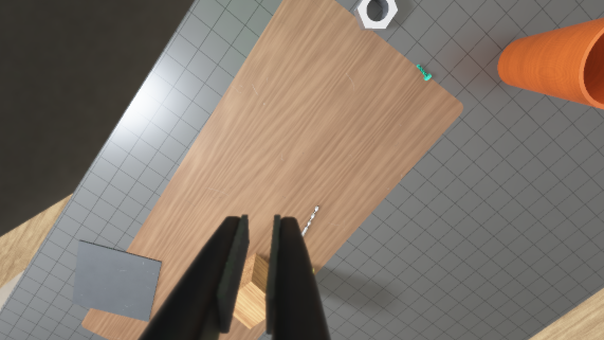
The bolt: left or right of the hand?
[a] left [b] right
b
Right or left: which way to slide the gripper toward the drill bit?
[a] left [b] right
b
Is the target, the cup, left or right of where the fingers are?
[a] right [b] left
a
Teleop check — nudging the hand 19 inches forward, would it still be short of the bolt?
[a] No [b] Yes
a
